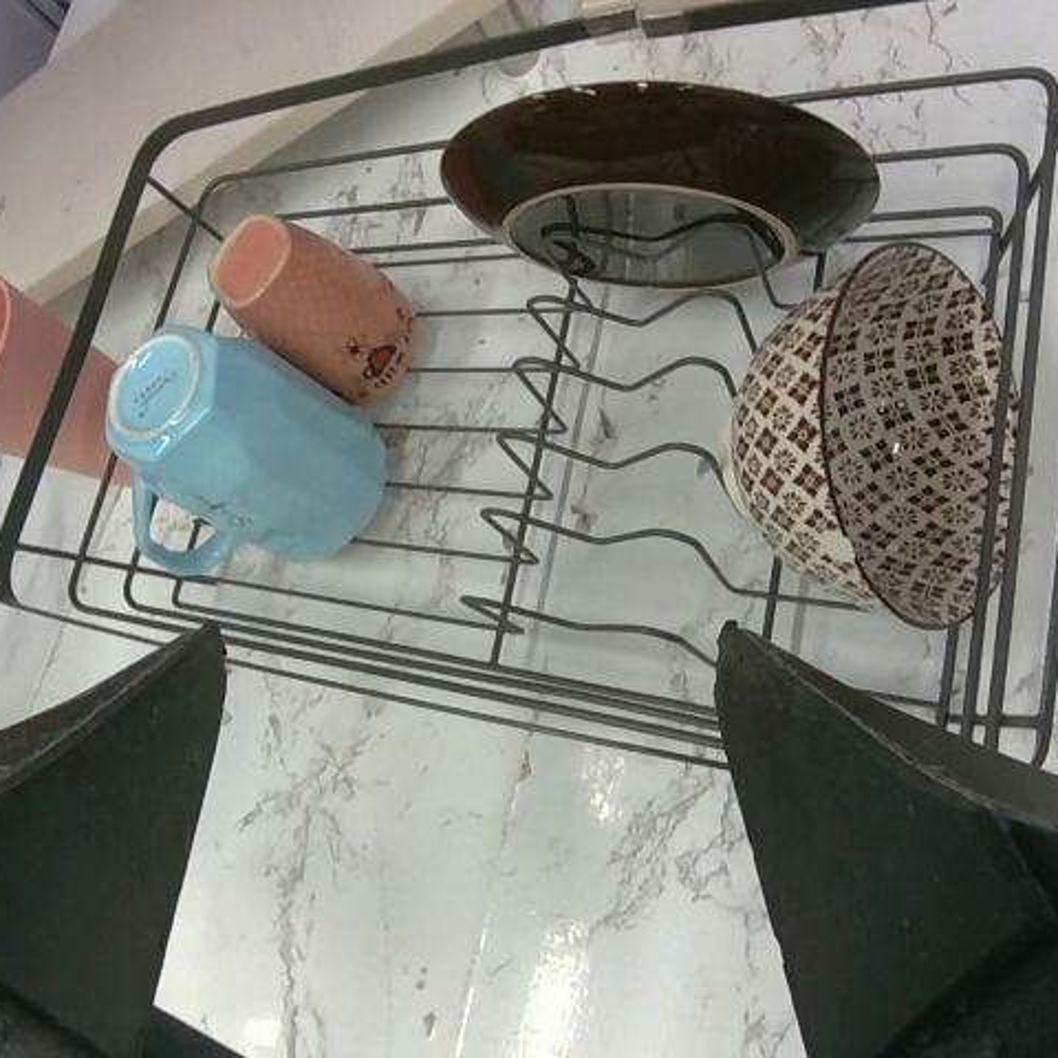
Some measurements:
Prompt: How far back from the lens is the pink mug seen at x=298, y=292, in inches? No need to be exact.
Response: Around 14in

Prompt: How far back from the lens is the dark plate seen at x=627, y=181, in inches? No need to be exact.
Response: Around 11in

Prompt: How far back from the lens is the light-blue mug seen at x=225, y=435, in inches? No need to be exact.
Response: Around 13in

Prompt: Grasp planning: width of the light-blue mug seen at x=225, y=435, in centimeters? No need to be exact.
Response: Around 11cm

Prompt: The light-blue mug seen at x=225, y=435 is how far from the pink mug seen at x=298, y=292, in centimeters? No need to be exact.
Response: Around 8cm

